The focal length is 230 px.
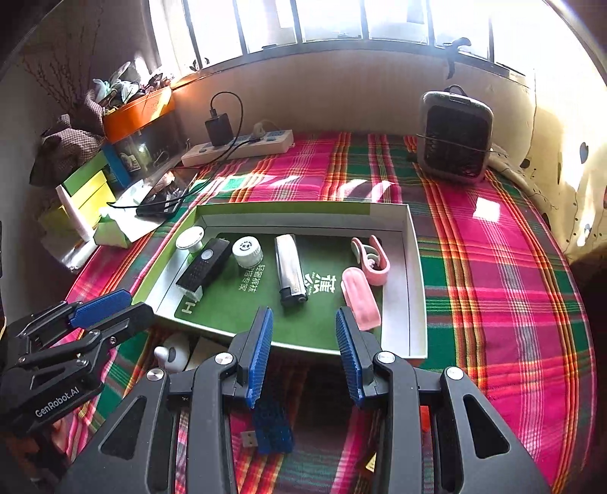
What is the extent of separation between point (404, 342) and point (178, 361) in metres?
0.171

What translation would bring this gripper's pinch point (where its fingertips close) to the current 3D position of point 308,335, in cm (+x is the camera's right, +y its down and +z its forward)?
(0.4, 2.5, 4.4)

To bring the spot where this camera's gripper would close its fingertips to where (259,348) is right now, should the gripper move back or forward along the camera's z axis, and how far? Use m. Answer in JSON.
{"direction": "back", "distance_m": 0.042}

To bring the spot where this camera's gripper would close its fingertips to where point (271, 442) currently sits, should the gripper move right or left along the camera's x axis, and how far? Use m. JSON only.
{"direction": "left", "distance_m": 0.021}

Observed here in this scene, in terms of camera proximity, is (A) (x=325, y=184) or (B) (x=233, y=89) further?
(B) (x=233, y=89)

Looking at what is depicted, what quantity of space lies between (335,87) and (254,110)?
205mm

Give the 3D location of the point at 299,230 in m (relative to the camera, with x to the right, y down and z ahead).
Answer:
(-0.002, -0.027, 0.255)

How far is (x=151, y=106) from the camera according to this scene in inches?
16.10

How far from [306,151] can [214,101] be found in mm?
323

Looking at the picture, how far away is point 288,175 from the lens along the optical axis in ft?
1.151

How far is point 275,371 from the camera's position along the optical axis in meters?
0.158

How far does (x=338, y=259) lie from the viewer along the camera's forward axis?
0.220m

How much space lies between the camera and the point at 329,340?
0.168 meters

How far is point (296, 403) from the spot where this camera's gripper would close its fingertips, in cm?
6.8

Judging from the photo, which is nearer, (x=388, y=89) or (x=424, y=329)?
(x=424, y=329)

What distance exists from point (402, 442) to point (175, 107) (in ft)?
2.537

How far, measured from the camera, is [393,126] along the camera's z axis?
0.428 meters

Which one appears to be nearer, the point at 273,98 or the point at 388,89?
the point at 388,89

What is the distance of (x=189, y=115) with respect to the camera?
1.728 ft

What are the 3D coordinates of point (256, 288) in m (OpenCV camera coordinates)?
(-0.042, 0.030, 0.211)

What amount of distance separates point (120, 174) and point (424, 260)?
0.718 m

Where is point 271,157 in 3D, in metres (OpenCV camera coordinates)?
(-0.057, -0.185, 0.414)

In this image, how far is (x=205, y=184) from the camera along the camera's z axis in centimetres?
38.0

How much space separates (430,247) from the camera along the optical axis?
0.707 ft

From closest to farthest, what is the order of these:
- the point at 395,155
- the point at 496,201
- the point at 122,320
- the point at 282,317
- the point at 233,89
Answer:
the point at 122,320
the point at 282,317
the point at 496,201
the point at 395,155
the point at 233,89

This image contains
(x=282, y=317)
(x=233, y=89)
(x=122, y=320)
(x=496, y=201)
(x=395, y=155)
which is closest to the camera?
(x=122, y=320)

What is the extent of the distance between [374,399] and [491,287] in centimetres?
19.3
